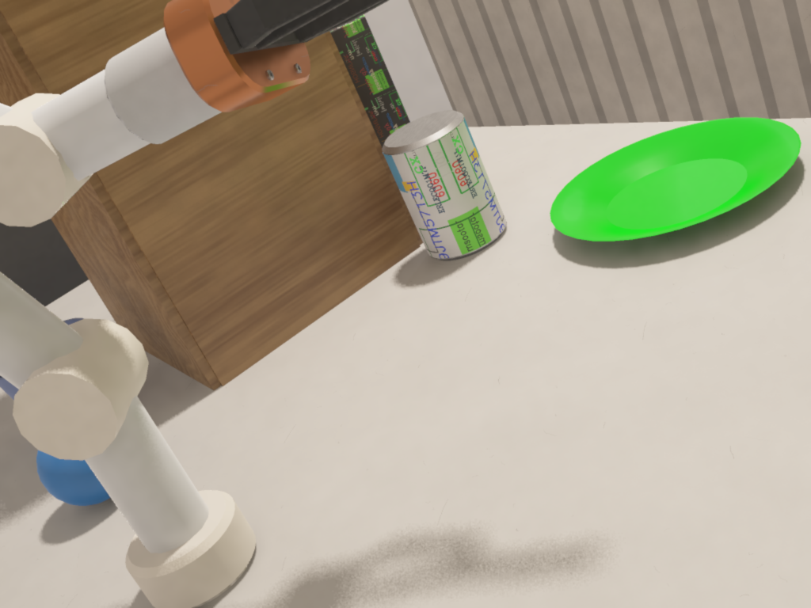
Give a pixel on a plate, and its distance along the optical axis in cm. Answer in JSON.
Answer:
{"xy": [675, 179], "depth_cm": 77.5}

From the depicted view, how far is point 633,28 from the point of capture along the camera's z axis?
1.173 m

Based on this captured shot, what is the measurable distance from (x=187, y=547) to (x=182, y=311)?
0.265 metres

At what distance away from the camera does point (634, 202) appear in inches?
30.28

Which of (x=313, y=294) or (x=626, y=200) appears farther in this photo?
(x=313, y=294)

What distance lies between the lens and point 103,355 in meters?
0.510

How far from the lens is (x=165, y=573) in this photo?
1.757 feet

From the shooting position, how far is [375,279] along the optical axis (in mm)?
858

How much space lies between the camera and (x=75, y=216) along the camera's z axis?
32.62 inches

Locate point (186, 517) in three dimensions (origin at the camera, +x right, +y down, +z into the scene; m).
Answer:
(-0.124, 0.121, 0.546)

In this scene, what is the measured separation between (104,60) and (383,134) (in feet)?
1.186

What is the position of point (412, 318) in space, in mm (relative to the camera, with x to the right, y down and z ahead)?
(5, 12, 761)

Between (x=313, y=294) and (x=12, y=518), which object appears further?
(x=313, y=294)

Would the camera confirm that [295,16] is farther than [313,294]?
No

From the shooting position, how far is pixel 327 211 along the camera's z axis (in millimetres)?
825

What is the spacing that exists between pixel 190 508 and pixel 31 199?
0.631 feet

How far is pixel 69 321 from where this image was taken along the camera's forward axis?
84.7 cm

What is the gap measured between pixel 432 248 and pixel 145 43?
0.406 meters
